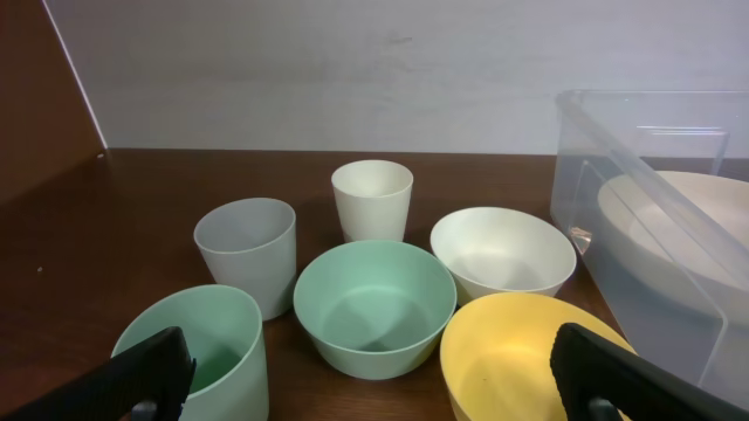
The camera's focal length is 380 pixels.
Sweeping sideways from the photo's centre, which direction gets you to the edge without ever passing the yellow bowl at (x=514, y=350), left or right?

left

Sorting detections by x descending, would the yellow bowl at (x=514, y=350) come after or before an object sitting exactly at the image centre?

before

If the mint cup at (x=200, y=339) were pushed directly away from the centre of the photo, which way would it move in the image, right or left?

left

